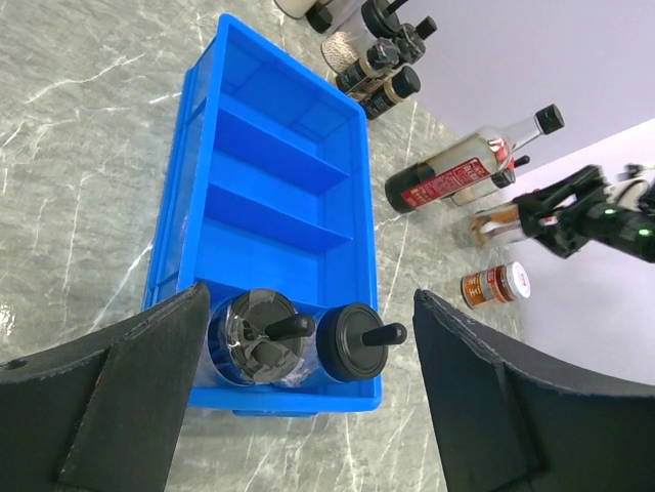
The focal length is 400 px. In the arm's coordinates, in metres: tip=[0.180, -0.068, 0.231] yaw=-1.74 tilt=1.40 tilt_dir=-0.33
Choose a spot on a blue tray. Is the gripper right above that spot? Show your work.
Blue tray: pixel (292, 122)
Going straight down, the gripper lands at: (111, 365)
Offset right in the picture ≈ 0.134 m
Offset up in the picture ≈ 0.310 m
Picture right, in the arm's axes = (cos(yaw), sin(yaw)) = (cos(-1.74), sin(-1.74)) = (-0.168, -0.986)
Picture up, in the arm's axes = (-sin(yaw), cos(yaw)) = (0.986, -0.168)
Move = offset right × picture right + offset up × picture up = 0.134 × (-0.168, -0.986) + 0.310 × (0.986, -0.168) = (0.283, -0.184) m
Target = tip + move = (0.180, -0.068) + (0.283, -0.184) = (0.463, -0.252) m
Length of the move = √(0.283² + (-0.184)²) = 0.338 m
Lined up (within 0.02 m)? 0.338 ≥ 0.02, so no
